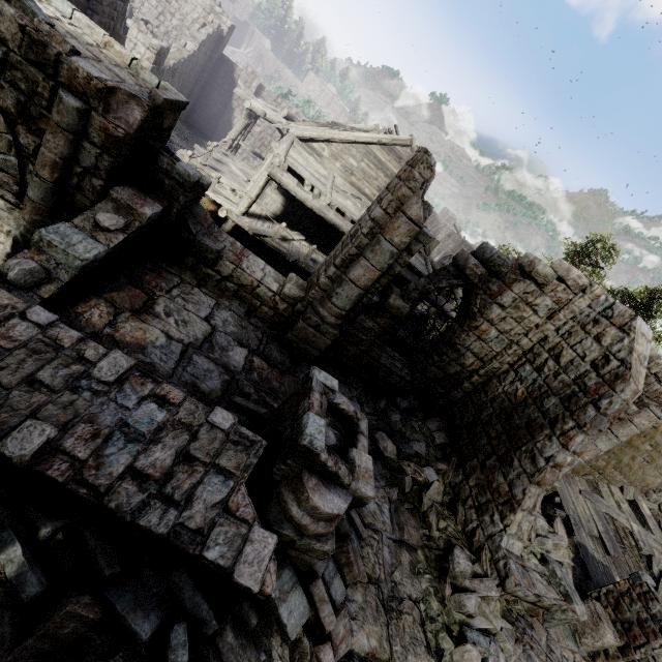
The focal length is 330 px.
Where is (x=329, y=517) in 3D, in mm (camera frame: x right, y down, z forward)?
(-18, 2200, 3900)

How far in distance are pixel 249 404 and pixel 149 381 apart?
244 centimetres

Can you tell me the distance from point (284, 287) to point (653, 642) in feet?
38.1

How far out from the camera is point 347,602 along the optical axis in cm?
500

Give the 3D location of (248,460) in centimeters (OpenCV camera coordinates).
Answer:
(-93, 146, 373)

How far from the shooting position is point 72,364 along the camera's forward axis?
354 centimetres

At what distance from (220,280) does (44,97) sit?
170 inches

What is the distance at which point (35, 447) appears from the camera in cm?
293

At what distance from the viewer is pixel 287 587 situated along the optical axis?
12.7 ft

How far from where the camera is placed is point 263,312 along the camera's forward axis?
8.81m

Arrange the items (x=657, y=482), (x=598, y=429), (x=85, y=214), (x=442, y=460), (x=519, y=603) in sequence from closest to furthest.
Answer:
(x=85, y=214) < (x=519, y=603) < (x=598, y=429) < (x=442, y=460) < (x=657, y=482)

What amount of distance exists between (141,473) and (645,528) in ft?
53.6

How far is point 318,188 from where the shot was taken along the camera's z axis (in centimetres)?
1277

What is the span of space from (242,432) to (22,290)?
3875mm

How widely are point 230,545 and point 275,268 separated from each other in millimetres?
14256

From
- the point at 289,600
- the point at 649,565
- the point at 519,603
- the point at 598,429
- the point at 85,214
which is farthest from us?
the point at 649,565

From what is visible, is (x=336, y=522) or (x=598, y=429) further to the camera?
(x=598, y=429)

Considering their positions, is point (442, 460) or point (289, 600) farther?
point (442, 460)

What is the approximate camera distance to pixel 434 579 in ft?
20.7

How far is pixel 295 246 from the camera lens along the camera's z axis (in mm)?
14320

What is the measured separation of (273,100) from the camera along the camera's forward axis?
27.5 metres

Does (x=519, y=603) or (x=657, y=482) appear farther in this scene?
(x=657, y=482)

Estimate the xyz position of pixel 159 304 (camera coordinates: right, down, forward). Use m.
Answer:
(-3.46, -0.53, 6.69)
